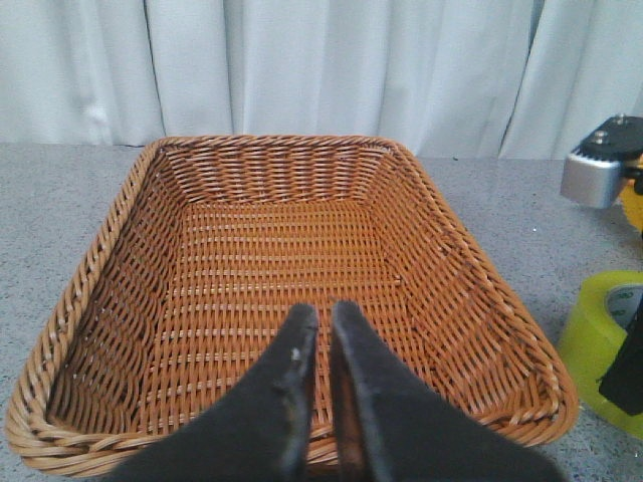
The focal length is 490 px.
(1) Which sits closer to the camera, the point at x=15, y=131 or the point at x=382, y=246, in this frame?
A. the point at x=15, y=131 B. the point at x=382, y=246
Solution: B
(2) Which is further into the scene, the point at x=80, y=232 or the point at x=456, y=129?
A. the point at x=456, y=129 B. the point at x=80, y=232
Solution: A
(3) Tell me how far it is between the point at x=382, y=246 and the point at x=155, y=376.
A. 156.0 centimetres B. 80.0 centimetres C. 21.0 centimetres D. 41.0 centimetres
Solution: C
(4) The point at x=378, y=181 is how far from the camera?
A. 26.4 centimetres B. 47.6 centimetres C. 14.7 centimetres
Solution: B
